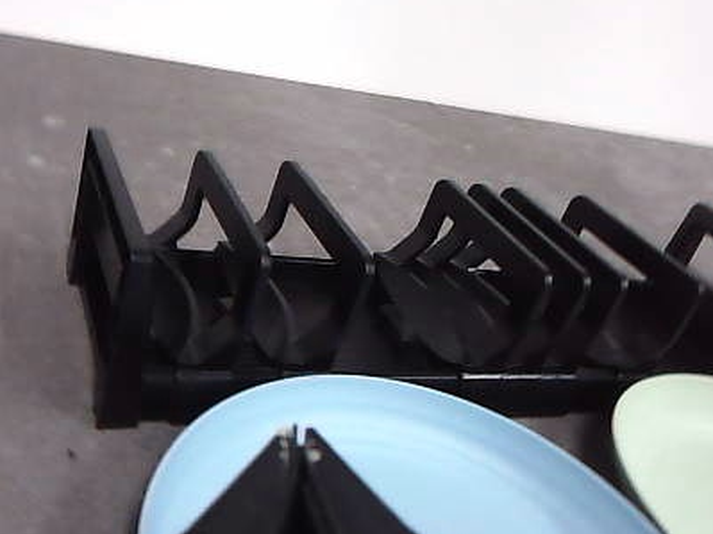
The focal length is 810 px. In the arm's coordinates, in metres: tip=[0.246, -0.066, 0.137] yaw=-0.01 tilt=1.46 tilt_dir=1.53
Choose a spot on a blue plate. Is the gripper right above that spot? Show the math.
Blue plate: at (461, 490)
Where the gripper would land: below the picture
Gap right in the picture: about 0.104 m
Gap up in the picture: about 0.159 m
Picture right, in the arm's axes = (cos(yaw), sin(yaw)) = (cos(-0.01), sin(-0.01)) = (1.000, -0.010)
Picture up, in the arm's axes = (-sin(yaw), cos(yaw)) = (0.010, 1.000)
Move = gap right * picture right + gap up * picture up = 0.104 * (1.000, -0.010) + 0.159 * (0.010, 1.000) = (0.106, 0.158) m
New position = tip + move = (0.246, -0.066) + (0.106, 0.158) = (0.352, 0.092) m
Distance to move = sqrt(0.106^2 + 0.158^2) = 0.190 m
Lined up (within 0.02 m)? 0.190 >= 0.02, so no
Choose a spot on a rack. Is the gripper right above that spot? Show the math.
Rack: at (427, 302)
Where the gripper would land: below the picture
Gap right in the picture: about 0.099 m
Gap up in the picture: about 0.280 m
Picture right, in the arm's axes = (cos(yaw), sin(yaw)) = (cos(-0.01), sin(-0.01)) = (1.000, -0.010)
Picture up, in the arm's axes = (-sin(yaw), cos(yaw)) = (0.010, 1.000)
Move = gap right * picture right + gap up * picture up = 0.099 * (1.000, -0.010) + 0.280 * (0.010, 1.000) = (0.102, 0.279) m
New position = tip + move = (0.246, -0.066) + (0.102, 0.279) = (0.348, 0.213) m
Distance to move = sqrt(0.102^2 + 0.279^2) = 0.297 m
Lined up (within 0.02 m)? 0.297 >= 0.02, so no
